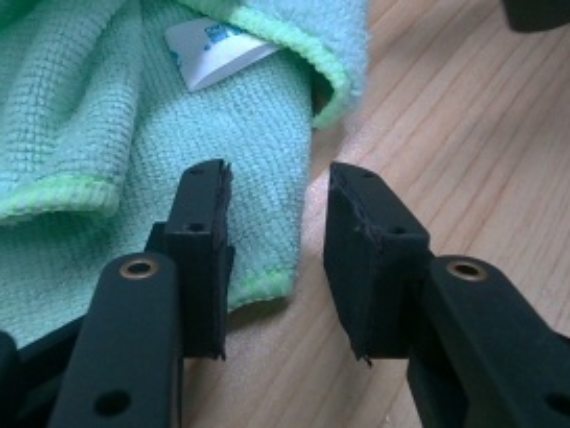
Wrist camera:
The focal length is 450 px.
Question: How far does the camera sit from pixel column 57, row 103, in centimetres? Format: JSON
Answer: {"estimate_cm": 10.0}

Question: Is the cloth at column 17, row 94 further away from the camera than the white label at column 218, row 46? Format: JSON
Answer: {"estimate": false}

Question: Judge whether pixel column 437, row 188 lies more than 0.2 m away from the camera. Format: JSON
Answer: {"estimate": false}

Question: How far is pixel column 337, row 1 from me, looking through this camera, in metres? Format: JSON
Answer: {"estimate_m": 0.129}

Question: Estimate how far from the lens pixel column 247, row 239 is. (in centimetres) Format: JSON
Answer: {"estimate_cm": 10.3}

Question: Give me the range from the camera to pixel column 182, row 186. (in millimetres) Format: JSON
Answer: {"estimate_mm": 87}

